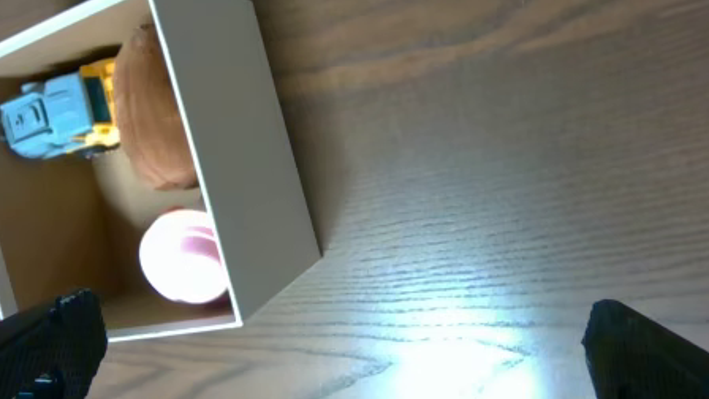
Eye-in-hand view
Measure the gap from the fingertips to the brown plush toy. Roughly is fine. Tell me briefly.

The gap is 9 inches.

